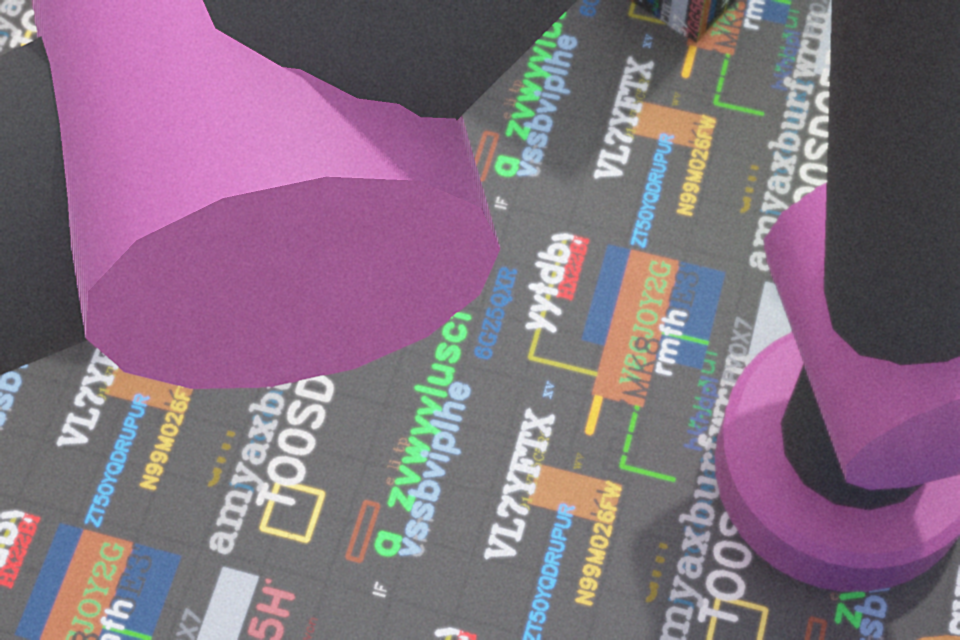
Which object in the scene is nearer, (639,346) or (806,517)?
(806,517)

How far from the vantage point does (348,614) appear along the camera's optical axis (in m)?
0.61

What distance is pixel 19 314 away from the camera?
0.31 metres

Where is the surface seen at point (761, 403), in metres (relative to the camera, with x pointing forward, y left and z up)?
(0.612, -0.100, -0.030)

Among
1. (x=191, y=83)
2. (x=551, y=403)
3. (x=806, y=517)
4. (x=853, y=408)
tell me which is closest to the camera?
(x=191, y=83)

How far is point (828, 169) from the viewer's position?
0.44 metres

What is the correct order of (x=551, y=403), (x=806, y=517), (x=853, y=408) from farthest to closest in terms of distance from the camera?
(x=551, y=403), (x=806, y=517), (x=853, y=408)

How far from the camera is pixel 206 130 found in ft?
0.88

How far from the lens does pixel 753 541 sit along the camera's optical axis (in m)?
0.62

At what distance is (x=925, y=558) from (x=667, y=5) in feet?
0.85

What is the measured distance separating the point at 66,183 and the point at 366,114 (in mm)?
57

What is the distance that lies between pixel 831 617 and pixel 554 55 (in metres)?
0.26

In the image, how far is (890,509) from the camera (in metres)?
0.59

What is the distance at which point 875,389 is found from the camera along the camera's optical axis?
1.612 ft

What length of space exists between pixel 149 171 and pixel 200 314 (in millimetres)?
32

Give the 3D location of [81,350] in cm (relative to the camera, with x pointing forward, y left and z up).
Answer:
(66.2, 15.4, -1.2)

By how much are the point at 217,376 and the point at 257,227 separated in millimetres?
52

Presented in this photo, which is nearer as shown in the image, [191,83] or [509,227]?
[191,83]

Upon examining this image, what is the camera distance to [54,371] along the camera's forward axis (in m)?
0.66

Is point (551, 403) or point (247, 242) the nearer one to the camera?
point (247, 242)

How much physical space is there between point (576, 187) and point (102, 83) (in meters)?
0.42

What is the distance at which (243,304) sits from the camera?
0.965 ft

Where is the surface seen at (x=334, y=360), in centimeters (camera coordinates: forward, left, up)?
(32.2, 2.7, -0.8)
